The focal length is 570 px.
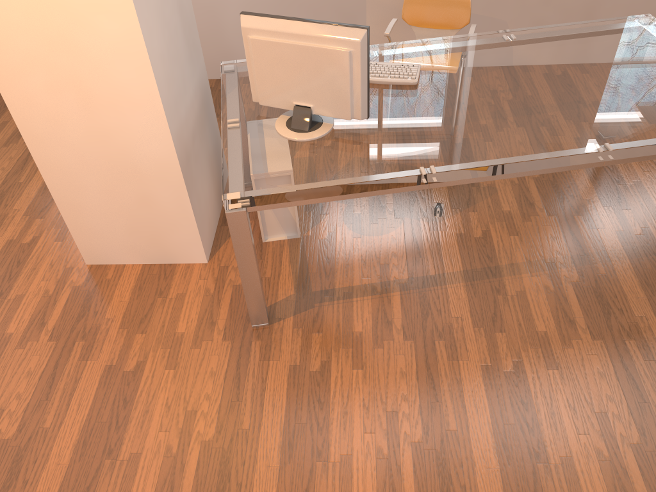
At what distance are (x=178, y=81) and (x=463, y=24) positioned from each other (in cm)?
182

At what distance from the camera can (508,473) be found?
2.04 meters

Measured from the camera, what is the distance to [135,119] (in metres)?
2.29

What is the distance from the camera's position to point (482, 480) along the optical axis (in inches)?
79.7

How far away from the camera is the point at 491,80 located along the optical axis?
255 cm

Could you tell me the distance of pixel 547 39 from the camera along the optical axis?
9.23 feet

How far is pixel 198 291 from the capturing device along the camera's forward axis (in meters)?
2.73

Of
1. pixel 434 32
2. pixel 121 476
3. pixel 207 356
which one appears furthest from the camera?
pixel 434 32

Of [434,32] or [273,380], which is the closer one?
[273,380]

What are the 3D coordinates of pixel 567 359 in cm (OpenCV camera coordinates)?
(100, 47, 236)

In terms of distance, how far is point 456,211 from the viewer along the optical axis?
3.05 m

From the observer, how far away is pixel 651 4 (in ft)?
12.4

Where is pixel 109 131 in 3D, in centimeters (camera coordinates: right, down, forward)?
(-90, -47, 233)

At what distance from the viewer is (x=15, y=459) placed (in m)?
2.17

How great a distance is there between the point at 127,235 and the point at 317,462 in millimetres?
1422

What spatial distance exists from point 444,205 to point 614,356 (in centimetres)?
114

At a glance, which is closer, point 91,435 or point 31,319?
point 91,435

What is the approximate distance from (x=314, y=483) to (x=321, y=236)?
1.29 m

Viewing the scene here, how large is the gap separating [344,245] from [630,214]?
1507 millimetres

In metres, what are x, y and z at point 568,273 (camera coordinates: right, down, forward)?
(1.14, 0.13, 2.70)

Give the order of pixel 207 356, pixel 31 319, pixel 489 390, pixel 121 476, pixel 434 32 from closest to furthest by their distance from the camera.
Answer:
pixel 121 476, pixel 489 390, pixel 207 356, pixel 31 319, pixel 434 32

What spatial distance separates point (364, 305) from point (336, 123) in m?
0.84
